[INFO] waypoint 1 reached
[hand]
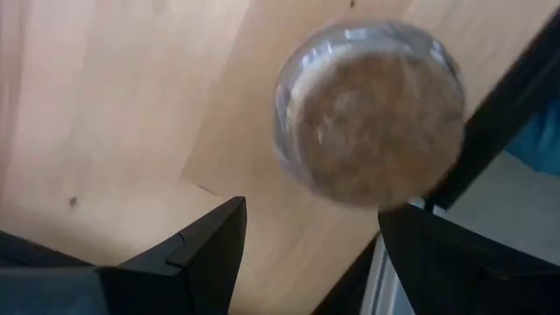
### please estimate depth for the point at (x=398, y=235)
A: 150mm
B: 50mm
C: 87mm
C: 87mm

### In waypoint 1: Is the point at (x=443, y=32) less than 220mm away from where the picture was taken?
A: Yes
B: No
A: Yes

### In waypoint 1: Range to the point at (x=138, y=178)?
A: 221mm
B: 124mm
B: 124mm

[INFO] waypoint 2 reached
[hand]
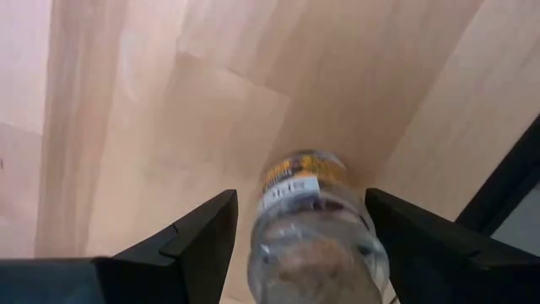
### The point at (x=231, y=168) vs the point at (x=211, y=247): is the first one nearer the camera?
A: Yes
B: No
B: No

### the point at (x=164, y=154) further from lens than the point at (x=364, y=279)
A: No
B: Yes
B: Yes

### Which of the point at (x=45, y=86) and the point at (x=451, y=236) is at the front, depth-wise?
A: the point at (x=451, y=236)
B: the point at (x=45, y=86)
A: the point at (x=451, y=236)

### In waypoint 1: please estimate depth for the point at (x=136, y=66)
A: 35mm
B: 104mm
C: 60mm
B: 104mm

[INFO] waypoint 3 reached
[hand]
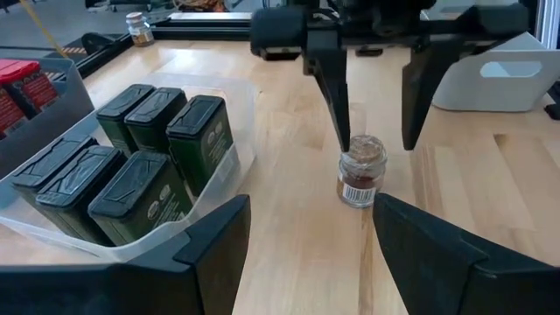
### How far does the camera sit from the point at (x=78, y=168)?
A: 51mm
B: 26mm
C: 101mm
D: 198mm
D: 198mm

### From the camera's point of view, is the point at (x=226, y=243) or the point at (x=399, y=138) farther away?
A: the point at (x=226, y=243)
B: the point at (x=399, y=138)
B: the point at (x=399, y=138)

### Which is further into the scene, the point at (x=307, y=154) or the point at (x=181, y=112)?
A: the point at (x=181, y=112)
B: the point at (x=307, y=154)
B: the point at (x=307, y=154)

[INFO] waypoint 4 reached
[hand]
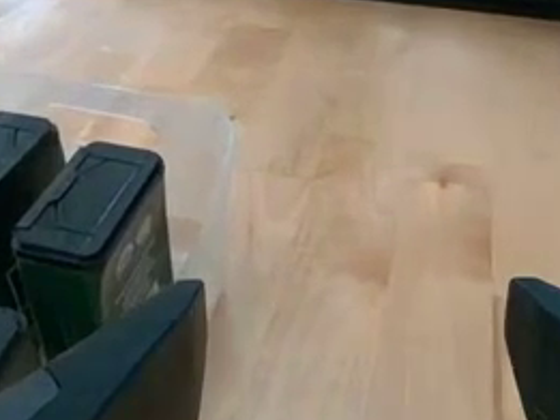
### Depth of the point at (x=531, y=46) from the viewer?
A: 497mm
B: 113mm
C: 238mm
A: 497mm

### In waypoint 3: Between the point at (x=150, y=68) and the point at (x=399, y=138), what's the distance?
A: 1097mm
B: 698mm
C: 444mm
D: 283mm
C: 444mm

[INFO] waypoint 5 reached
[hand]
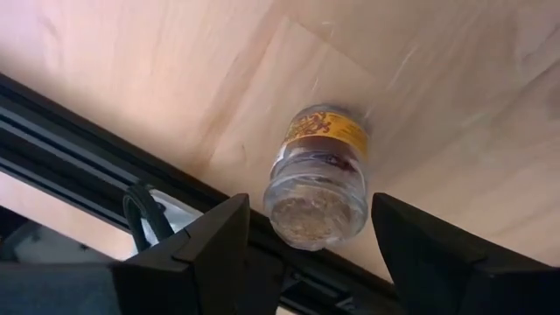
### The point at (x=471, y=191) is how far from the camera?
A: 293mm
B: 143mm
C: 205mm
B: 143mm

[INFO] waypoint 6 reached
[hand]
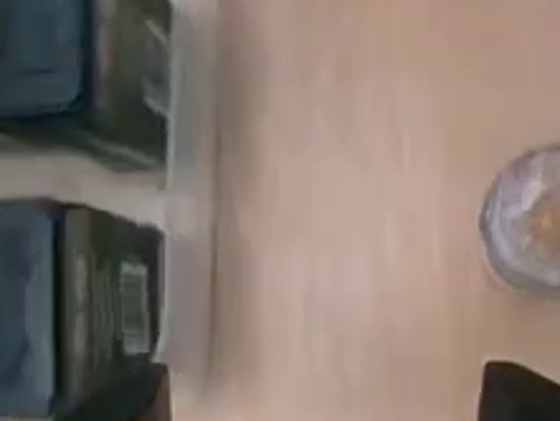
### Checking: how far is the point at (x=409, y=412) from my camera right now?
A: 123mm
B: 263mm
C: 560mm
B: 263mm

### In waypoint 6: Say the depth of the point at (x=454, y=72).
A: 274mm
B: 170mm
A: 274mm

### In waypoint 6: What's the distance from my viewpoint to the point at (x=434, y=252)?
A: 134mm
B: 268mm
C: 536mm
B: 268mm

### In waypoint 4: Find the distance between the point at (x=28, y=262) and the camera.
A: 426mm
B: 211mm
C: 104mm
B: 211mm

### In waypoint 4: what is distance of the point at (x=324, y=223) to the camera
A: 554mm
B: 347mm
B: 347mm

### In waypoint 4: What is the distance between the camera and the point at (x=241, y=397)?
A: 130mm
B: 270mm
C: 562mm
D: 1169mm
B: 270mm

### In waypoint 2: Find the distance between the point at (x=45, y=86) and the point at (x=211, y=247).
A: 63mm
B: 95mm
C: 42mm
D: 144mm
B: 95mm

